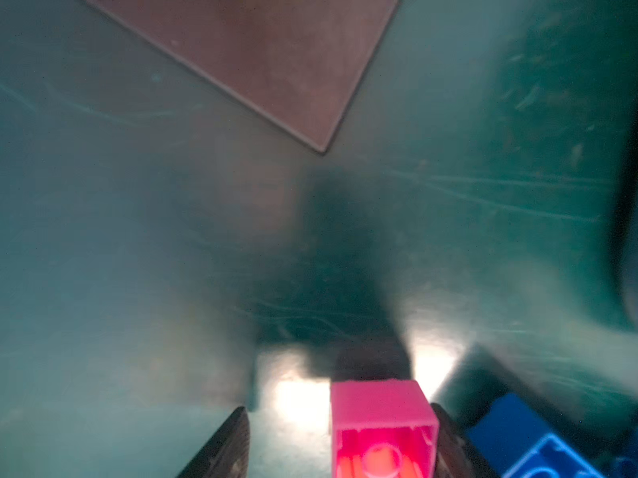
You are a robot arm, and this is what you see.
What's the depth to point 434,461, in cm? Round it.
Roughly 8 cm.
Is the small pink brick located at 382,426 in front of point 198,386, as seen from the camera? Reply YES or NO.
YES.
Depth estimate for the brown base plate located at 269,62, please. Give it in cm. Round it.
Close to 8 cm.
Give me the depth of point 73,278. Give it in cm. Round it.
Roughly 9 cm.
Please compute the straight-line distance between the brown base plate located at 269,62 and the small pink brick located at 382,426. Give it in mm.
That's roughly 104 mm.
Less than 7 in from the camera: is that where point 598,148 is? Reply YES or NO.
YES.
